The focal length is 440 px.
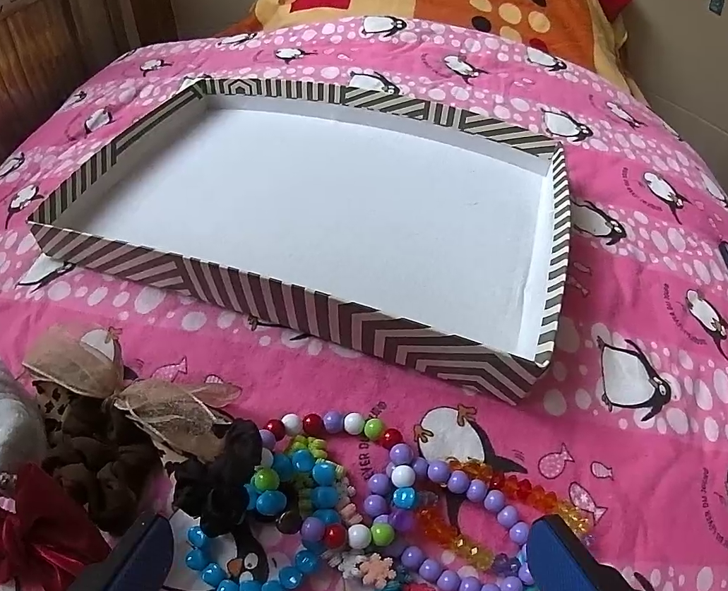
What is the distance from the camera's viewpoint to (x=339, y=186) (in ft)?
0.986

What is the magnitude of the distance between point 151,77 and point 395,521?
54.1cm

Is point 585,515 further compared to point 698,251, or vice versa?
point 698,251

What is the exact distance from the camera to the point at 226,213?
0.917ft

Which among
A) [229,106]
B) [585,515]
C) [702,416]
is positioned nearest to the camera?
[585,515]

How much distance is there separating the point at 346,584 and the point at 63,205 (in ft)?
1.012

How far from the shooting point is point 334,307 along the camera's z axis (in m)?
0.188

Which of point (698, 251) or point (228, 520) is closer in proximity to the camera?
point (228, 520)

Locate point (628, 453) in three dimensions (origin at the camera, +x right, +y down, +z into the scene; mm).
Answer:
(137, 72, 182)

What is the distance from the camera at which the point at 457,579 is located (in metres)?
0.139

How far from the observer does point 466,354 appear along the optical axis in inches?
7.04

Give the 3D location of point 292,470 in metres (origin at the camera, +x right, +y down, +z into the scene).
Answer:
(-0.027, 0.067, 0.156)

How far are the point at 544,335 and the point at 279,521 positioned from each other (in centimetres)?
14.0

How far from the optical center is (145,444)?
16.7 cm

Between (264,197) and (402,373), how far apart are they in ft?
0.530

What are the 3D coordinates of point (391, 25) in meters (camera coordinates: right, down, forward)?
(0.037, -0.335, 0.458)

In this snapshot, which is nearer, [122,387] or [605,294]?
[122,387]

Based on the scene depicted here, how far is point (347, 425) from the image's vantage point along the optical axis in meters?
0.181

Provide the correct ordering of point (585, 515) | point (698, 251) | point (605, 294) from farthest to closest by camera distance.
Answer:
point (698, 251), point (605, 294), point (585, 515)

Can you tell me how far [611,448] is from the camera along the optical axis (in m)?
0.184

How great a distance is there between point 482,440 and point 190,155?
1.012ft

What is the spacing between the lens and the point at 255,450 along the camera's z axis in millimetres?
135

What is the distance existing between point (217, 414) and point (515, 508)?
13.0 centimetres
